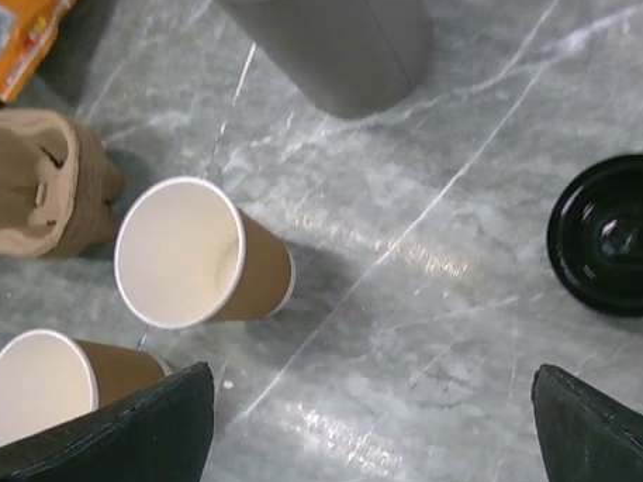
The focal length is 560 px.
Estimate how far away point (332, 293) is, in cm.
38.6
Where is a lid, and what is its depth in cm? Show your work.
Location: (638, 231)
Edges: (636, 155), (636, 316)
Size in the image = 316 - 155 = 161 px
Physical size ~ 8.7 cm
Distance = focal length * physical size / size in the image = 560 * 8.7 / 161 = 30.3 cm
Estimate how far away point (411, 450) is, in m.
0.360
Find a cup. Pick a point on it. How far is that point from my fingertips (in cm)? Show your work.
Where the fingertips would meet: at (373, 376), depth ~ 14.9 cm
Cup: at (193, 261), depth ~ 38.2 cm
Forward = object depth - fingertip depth = 38.2 - 14.9 = 23.3 cm
Right of the fingertips ~ -13.3 cm
Down from the fingertips ~ -5.0 cm
Straight-line distance = sqrt(forward**2 + right**2 + down**2) = sqrt(23.3**2 + (-13.3)**2 + (-5.0)**2) = 27.3 cm
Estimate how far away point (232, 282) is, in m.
0.304
